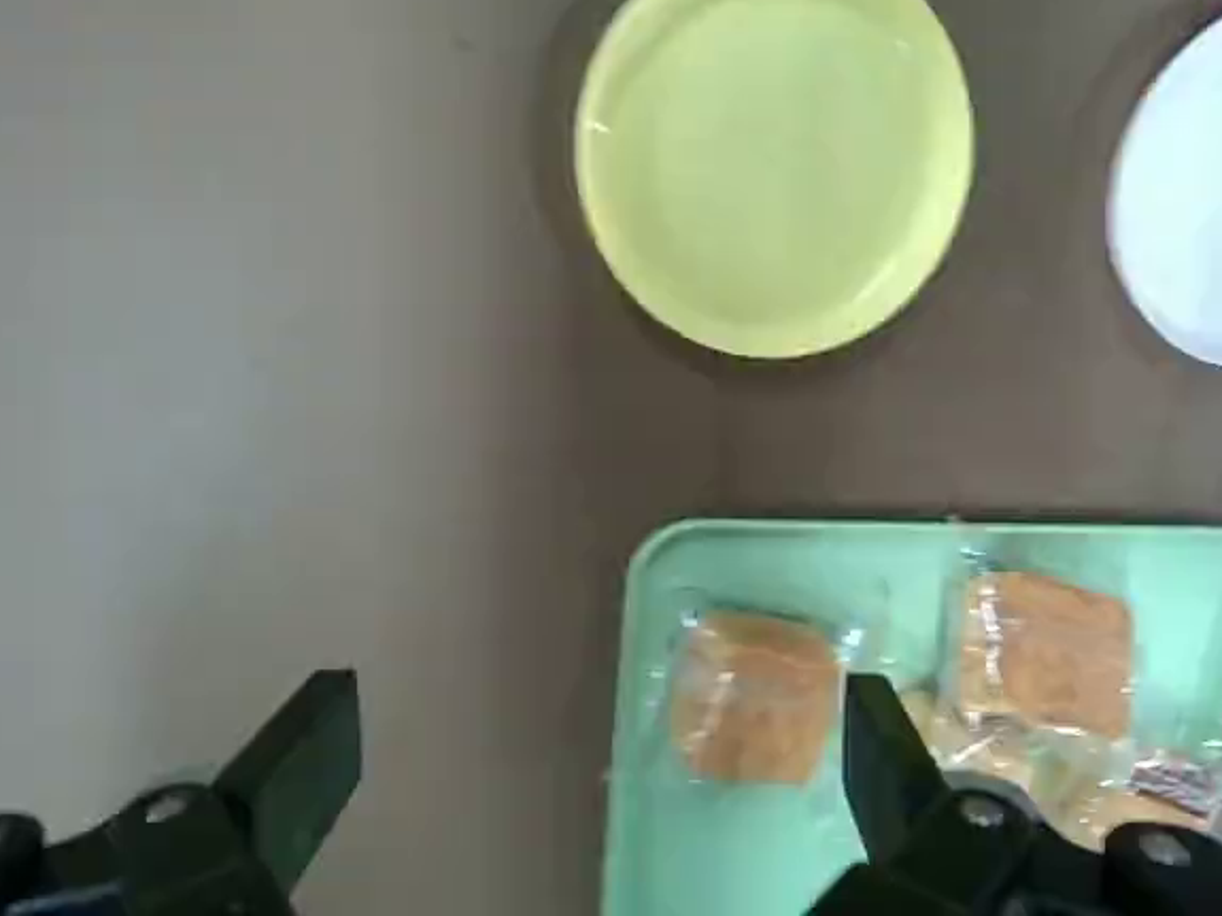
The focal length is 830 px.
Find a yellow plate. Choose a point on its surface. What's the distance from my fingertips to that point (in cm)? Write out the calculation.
Where the fingertips would meet: pixel (606, 685), depth ≈ 15.6 cm
Yellow plate: pixel (776, 109), depth ≈ 38.2 cm
Forward = object depth - fingertip depth = 38.2 - 15.6 = 22.6 cm
Right of the fingertips ≈ 6.7 cm
Down from the fingertips ≈ -19.4 cm
Total distance = sqrt(forward^2 + right^2 + down^2) = sqrt(22.6^2 + 6.7^2 + (-19.4)^2) = 30.5 cm
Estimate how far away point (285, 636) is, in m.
0.402
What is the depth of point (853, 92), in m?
0.386
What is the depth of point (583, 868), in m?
0.460
